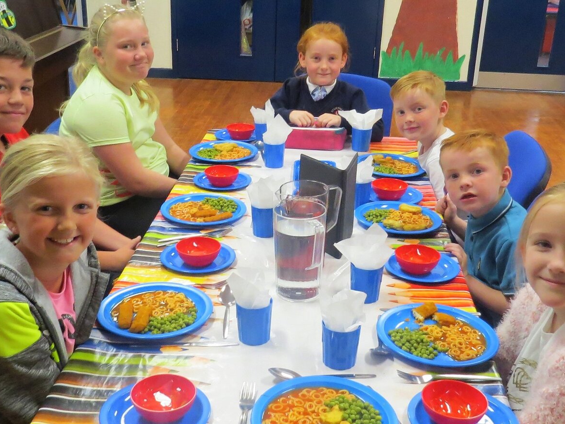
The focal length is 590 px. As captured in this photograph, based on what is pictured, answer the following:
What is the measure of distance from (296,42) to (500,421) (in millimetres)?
5641

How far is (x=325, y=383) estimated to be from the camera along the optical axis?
3.29 ft

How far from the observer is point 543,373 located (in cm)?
108

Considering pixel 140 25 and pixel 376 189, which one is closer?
pixel 376 189

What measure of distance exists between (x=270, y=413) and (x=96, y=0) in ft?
20.1

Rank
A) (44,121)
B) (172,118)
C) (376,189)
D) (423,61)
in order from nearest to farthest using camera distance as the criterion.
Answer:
(376,189) < (44,121) < (172,118) < (423,61)

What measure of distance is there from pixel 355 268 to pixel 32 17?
3324 mm

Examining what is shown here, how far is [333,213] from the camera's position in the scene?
145 centimetres

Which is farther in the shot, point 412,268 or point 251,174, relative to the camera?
point 251,174

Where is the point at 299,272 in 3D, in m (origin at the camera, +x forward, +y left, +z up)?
(1.29, -0.04, -0.13)

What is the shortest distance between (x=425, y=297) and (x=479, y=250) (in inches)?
20.3

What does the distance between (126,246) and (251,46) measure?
4.90m

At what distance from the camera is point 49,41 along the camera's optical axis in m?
3.67

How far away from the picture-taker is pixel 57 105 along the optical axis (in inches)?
162

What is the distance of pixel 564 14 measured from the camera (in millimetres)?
5880

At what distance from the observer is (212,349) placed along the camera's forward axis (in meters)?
1.12

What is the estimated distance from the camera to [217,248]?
4.72ft

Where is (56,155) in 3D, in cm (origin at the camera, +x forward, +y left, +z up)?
(123, 48, 12)

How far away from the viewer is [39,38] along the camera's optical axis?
3.72 meters

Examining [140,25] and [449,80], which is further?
[449,80]

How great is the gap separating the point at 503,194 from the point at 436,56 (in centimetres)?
472

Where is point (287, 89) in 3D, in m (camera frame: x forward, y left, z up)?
(2.77, -0.02, 0.58)

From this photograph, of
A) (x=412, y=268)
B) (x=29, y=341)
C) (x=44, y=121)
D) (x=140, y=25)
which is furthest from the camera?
(x=44, y=121)
